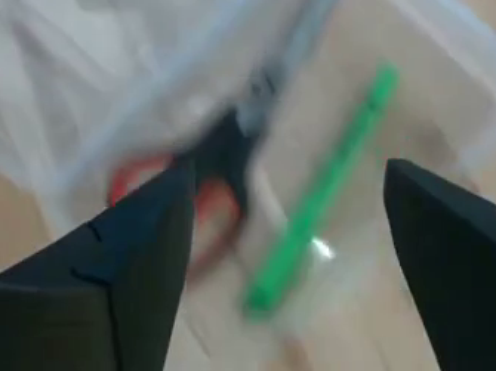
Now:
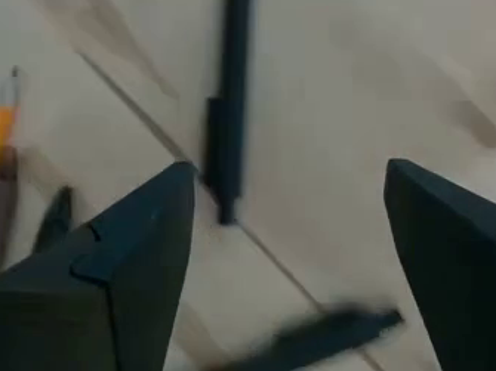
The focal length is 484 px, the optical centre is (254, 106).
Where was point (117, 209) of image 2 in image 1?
on the gripper
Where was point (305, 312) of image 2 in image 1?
out of view
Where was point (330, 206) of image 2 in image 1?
out of view
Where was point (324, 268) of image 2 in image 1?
out of view
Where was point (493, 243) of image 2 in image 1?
on the gripper
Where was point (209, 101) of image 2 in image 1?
out of view
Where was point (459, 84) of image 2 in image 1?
out of view
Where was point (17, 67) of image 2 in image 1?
out of view
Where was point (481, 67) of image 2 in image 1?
out of view
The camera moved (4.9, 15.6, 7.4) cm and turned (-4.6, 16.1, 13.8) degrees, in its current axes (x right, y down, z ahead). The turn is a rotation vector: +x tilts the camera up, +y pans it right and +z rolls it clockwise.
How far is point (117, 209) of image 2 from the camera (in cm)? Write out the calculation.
In image 1: it moves with the camera, so can't triangulate
Depth by eye ≈ 7.8 cm
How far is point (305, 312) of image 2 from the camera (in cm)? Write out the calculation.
In image 1: out of view, so can't triangulate
Depth by eye ≈ 16.4 cm
